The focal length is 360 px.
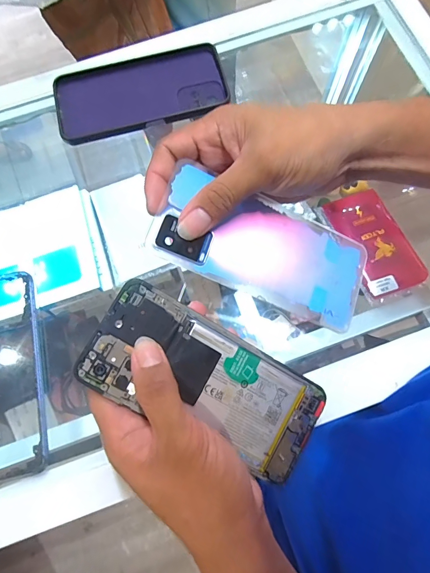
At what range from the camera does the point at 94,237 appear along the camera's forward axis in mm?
518

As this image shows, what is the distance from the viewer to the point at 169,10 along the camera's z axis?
0.585 m

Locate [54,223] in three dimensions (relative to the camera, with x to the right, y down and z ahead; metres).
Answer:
(-0.232, -0.091, 0.524)

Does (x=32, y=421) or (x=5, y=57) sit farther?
(x=5, y=57)

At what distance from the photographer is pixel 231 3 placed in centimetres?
65.9

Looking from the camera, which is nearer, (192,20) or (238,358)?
(238,358)

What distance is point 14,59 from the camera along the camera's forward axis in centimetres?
169.0

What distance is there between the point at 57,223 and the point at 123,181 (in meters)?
0.118

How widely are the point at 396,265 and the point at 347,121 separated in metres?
0.330

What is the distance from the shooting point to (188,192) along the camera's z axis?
9.63 inches

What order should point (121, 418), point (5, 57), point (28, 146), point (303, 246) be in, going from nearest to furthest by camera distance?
point (121, 418)
point (303, 246)
point (28, 146)
point (5, 57)

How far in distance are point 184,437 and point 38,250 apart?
411 millimetres

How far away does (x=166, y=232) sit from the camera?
23.8 centimetres

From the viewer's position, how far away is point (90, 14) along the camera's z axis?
56.3 centimetres

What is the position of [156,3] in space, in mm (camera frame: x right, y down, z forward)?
(-91, -438, 563)

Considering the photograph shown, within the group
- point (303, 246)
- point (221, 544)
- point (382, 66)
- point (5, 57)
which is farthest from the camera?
point (5, 57)

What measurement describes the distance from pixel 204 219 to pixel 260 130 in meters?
0.064

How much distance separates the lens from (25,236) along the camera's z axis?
0.522m

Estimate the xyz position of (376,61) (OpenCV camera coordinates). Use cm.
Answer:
(26.7, -37.3, 60.6)

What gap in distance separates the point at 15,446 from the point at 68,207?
0.333 meters

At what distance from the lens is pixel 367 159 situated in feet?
0.815

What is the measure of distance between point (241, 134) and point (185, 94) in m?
0.170
